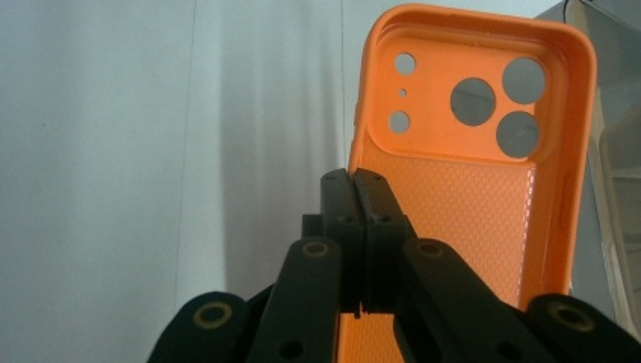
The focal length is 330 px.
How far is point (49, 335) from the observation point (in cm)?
12.9

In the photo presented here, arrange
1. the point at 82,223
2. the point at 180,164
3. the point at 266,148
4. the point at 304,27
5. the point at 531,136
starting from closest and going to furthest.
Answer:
the point at 531,136
the point at 82,223
the point at 180,164
the point at 266,148
the point at 304,27

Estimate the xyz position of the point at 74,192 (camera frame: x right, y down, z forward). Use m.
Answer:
(-0.105, 0.005, 0.140)

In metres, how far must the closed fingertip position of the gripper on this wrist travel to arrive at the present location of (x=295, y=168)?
0.081

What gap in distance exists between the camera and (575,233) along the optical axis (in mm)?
91

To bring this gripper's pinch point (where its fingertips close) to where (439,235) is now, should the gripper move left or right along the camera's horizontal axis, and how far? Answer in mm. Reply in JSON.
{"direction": "right", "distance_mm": 27}

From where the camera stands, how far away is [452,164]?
98 millimetres

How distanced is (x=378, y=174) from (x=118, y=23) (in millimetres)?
152

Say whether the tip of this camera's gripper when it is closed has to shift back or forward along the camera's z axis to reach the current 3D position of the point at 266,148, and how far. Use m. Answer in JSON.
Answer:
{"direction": "forward", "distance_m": 0.071}

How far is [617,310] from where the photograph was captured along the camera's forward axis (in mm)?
314

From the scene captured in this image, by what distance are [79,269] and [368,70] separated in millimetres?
140

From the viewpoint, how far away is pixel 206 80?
174 mm

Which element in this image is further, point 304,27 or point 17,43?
point 304,27

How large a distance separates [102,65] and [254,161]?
0.274 feet

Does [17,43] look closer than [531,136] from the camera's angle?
No

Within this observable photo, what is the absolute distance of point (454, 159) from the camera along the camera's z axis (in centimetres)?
9.8

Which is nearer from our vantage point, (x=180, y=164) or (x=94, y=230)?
(x=94, y=230)

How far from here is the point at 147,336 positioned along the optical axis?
0.144 metres

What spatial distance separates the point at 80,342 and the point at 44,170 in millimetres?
73

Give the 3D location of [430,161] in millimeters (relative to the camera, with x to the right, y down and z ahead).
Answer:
(33, -6, 98)

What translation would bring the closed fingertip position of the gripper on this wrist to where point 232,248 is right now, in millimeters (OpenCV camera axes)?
(-53, 28, 54)

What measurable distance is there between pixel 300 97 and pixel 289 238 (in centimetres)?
8.4

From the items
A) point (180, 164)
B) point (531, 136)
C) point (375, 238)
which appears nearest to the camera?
point (375, 238)

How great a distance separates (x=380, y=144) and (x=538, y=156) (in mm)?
48

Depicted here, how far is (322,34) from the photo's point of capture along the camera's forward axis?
21.4 cm

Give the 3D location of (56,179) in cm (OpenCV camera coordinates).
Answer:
(-11.1, -0.1, 13.8)

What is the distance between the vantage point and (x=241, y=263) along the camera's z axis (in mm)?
167
